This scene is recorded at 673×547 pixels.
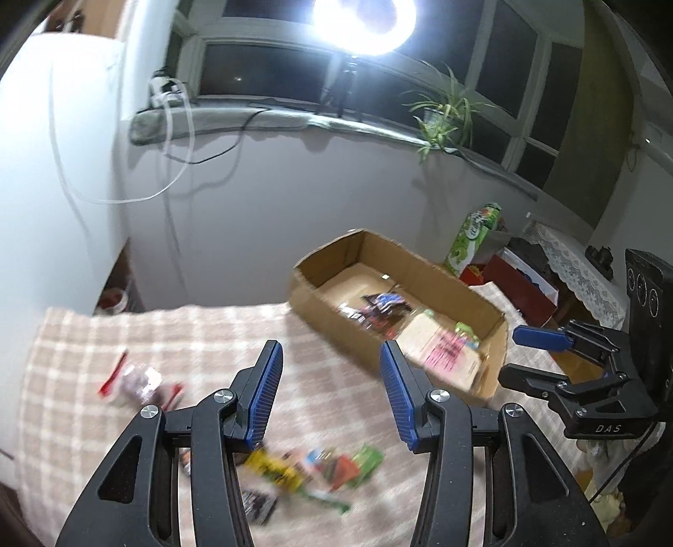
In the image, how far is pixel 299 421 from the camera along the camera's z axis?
21.1cm

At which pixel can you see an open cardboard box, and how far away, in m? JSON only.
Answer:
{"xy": [323, 312], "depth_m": 0.266}

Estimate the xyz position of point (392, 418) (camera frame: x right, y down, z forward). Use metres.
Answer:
(0.062, 0.141, 0.231)

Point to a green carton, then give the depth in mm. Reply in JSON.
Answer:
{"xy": [473, 242], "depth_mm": 840}

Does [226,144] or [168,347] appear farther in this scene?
[226,144]

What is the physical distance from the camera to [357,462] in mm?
186

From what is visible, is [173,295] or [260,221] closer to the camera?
[260,221]

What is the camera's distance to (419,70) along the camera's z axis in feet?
3.446

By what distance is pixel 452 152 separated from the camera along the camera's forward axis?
0.661 meters

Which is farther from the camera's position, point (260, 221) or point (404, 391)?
point (260, 221)

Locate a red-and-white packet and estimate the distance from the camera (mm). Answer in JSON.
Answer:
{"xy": [133, 383], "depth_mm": 162}

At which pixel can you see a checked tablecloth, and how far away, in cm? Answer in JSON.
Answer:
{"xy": [210, 336], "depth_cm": 25.7}

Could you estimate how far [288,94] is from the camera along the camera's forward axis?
1048 mm

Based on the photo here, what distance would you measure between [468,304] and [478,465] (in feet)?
0.724

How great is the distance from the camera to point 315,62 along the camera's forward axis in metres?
0.959

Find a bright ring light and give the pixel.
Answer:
(364, 21)

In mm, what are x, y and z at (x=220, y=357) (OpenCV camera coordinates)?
(-115, 81, 241)

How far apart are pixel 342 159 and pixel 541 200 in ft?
3.184

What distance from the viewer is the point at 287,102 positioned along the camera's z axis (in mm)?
1066

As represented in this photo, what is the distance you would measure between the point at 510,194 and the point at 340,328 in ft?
3.316

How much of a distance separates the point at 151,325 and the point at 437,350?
0.316 meters

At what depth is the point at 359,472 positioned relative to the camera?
174 millimetres
